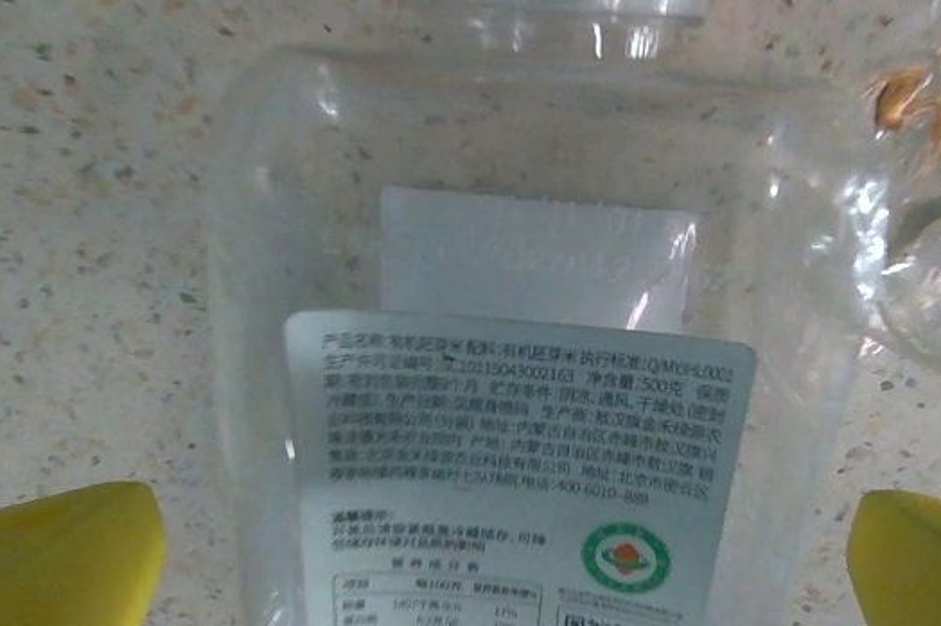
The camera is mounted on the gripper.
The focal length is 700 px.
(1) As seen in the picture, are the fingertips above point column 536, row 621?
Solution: Yes.
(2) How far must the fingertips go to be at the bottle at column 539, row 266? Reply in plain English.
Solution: The straight-line distance between the gripper tips and the bottle at column 539, row 266 is 0.035 meters.
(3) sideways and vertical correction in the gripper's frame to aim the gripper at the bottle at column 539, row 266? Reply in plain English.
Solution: The sideways and vertical offset from the gripper's axis to the bottle at column 539, row 266 is 0.004 meters right and 0.034 meters up.
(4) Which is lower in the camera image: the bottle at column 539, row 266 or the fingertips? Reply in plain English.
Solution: The fingertips are lower in the camera image.
